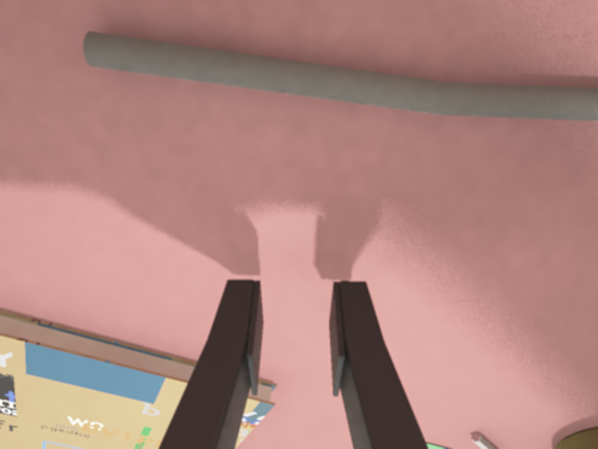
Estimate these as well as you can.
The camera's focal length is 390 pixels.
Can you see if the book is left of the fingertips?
Yes.
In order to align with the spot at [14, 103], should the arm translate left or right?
left
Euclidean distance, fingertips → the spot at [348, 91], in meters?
0.058
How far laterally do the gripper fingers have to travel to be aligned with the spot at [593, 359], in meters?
right 0.108
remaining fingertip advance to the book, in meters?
0.007
